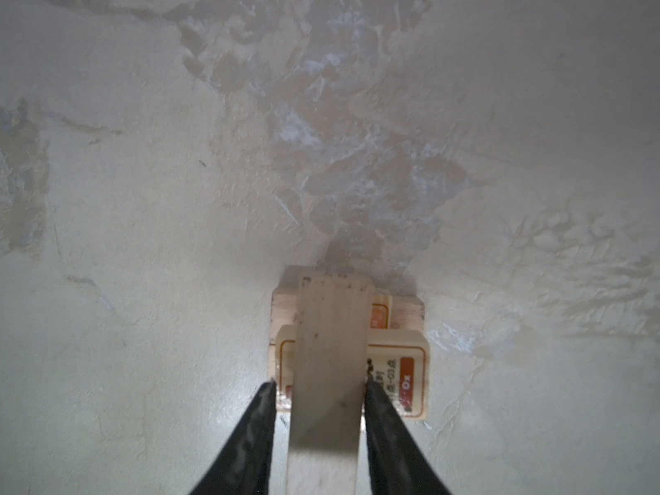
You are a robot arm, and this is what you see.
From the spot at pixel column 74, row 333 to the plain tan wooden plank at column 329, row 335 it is 16 centimeters.
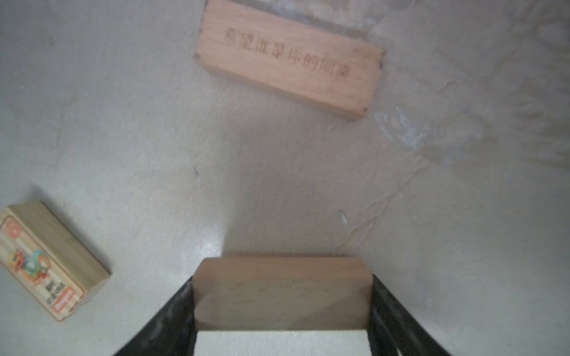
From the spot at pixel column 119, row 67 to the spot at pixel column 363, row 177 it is 13 centimeters.
